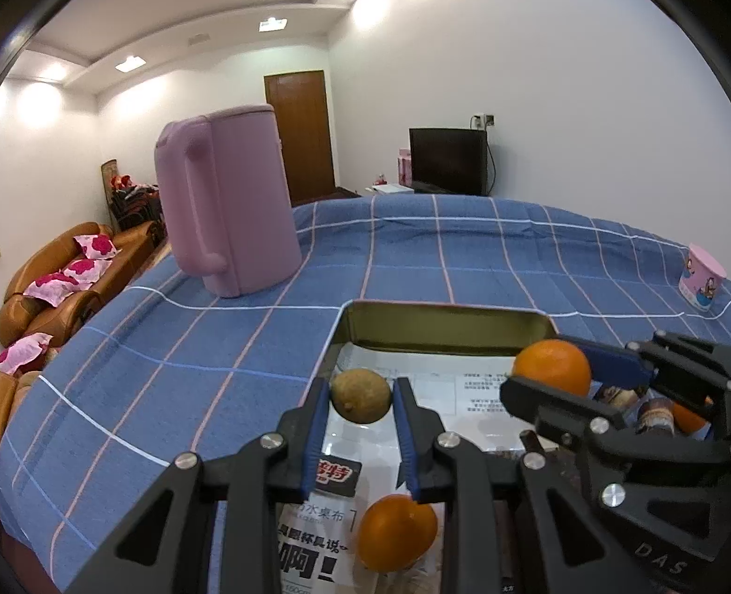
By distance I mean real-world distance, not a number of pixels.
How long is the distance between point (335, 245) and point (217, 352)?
22.6 cm

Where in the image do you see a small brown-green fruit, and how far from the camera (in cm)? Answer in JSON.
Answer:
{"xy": [361, 396], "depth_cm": 11.2}

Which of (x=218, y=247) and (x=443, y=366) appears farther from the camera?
(x=218, y=247)

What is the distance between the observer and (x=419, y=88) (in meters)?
1.81

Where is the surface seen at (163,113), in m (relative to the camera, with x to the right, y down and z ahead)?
(-2.771, -2.626, 2.596)

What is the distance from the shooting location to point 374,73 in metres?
2.29

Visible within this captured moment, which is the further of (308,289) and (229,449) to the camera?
(308,289)

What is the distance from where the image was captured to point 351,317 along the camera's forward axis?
0.669 feet

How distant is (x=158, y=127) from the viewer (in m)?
2.66

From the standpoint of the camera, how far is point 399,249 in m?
0.37

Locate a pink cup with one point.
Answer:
(702, 275)

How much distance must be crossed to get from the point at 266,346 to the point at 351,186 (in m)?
3.99

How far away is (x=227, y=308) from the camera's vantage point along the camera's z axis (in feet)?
0.96

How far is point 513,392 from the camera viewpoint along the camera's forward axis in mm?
99

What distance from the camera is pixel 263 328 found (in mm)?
253

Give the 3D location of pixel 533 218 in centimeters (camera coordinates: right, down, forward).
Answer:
(24.8, -12.0, 35.8)

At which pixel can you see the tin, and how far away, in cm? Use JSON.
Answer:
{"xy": [442, 322], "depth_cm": 19.8}

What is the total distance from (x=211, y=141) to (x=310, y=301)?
0.20 metres

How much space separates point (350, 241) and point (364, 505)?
33.2cm

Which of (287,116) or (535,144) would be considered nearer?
(535,144)
